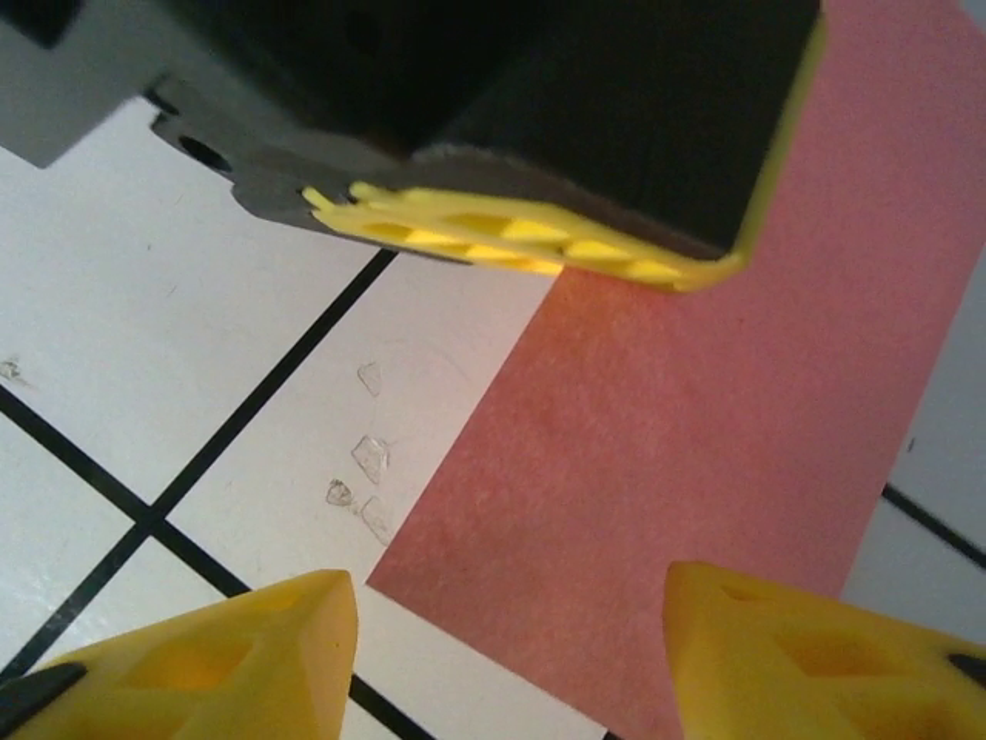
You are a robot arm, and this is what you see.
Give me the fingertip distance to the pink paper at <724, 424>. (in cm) 7.1 cm
